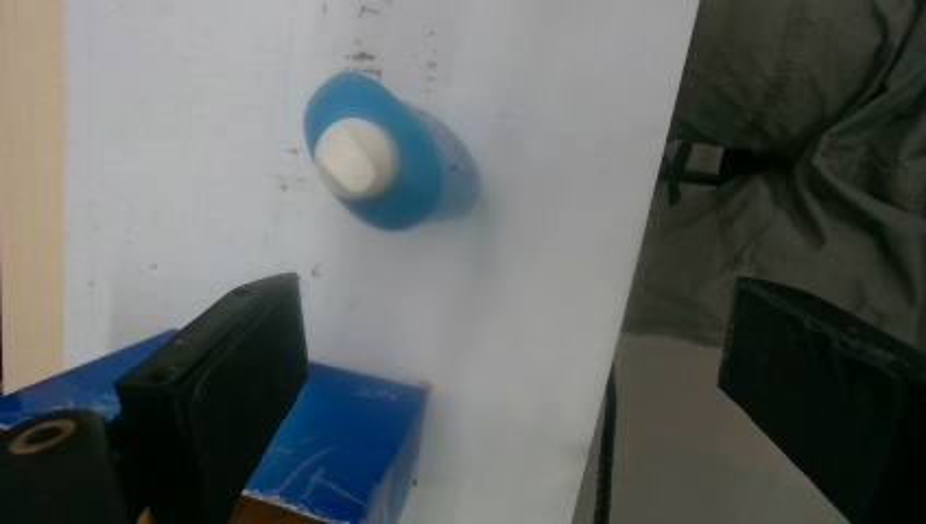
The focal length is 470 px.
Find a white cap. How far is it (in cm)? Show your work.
Position in the image: (354, 147)
Opposite edges: (315, 158), (396, 158)
Size in pixels = 396 - 315 = 81 px
Physical size ≈ 3.3 cm
Distance = focal length × physical size / size in pixels = 470 × 3.3 / 81 = 19.1 cm
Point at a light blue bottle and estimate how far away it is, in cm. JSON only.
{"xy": [394, 162], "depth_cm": 19.5}
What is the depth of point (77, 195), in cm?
42.8
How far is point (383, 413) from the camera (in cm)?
35.4
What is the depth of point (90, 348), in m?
0.452
